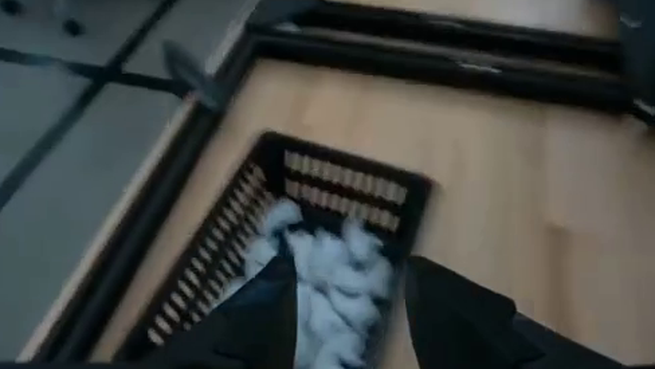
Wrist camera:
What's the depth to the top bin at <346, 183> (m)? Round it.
0.27 meters
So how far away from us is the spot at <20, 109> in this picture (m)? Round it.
1.59 meters
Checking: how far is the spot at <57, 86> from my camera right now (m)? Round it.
1.66 meters
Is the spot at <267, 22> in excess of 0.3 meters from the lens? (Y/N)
Y
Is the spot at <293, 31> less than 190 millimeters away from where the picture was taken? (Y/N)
N
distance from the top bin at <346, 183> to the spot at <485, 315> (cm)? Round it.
20 centimeters
